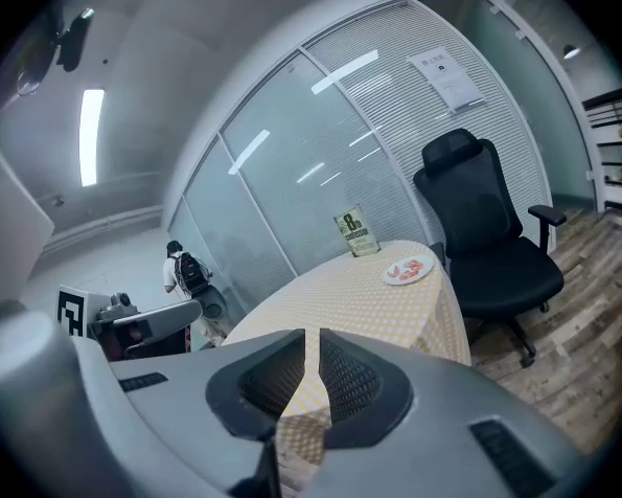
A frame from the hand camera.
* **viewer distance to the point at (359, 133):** 878 millimeters.
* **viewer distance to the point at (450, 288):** 321 millimeters.
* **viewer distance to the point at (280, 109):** 1001 millimeters.
